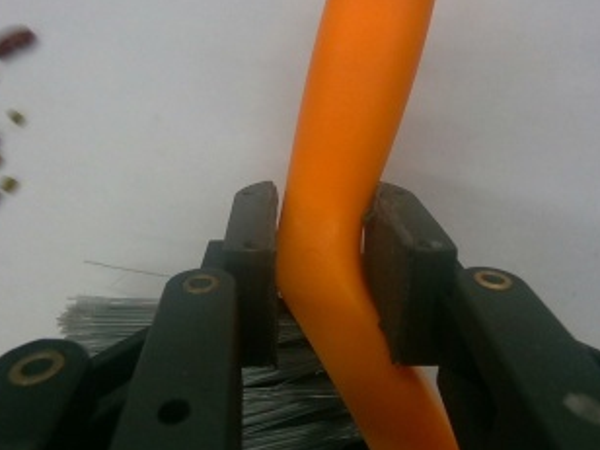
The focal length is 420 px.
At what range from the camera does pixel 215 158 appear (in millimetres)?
141

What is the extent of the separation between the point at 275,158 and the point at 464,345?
8.8 centimetres

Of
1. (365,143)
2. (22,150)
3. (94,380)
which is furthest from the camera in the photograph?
(22,150)

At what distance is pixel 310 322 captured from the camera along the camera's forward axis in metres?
0.09

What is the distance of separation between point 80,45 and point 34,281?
93 mm

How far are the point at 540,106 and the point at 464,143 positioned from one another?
0.090 feet

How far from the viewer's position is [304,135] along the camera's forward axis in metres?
0.09

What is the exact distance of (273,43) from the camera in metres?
0.15

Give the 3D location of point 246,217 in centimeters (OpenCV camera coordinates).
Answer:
(-1.1, -0.2, 8.8)

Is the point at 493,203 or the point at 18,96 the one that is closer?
the point at 493,203

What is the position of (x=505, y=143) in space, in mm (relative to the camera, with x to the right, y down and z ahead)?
(64, -25, 132)

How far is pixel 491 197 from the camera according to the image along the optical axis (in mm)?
127

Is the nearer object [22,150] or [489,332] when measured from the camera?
[489,332]

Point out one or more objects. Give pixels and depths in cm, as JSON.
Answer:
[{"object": "brush", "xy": [355, 113], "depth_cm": 8.3}]

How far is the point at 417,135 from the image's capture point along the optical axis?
0.14 meters

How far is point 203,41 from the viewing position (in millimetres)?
156

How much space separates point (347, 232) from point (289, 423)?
0.06 metres

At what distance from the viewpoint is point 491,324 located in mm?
63
